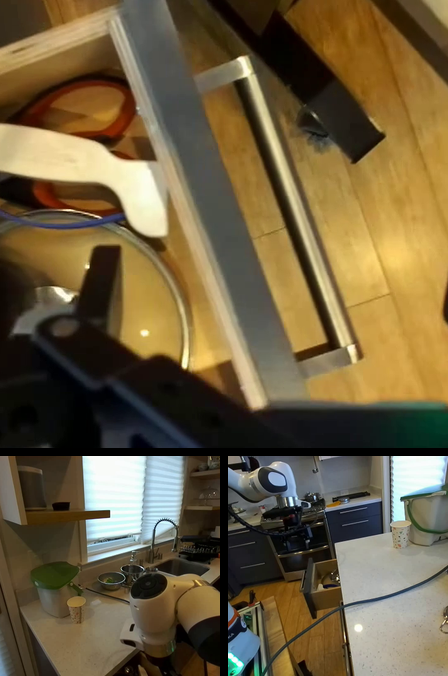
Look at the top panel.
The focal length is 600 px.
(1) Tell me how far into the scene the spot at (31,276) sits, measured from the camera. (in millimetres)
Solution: About 380 millimetres.
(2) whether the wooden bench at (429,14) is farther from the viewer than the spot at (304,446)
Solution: Yes
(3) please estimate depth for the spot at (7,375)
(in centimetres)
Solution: It's about 10.9 centimetres away.
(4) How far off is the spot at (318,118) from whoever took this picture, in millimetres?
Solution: The spot at (318,118) sits about 1036 millimetres away.
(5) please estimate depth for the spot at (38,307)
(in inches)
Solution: That's 14.7 inches.
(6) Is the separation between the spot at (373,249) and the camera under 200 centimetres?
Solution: Yes
